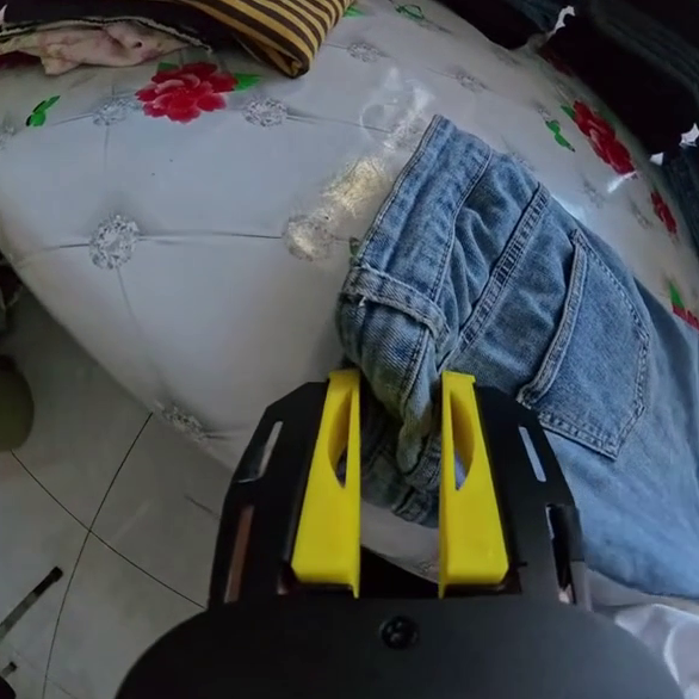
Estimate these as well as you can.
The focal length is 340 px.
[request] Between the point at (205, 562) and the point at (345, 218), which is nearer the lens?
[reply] The point at (345, 218)
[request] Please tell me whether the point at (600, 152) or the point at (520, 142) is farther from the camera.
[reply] The point at (600, 152)
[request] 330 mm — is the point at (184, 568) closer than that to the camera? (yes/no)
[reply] No
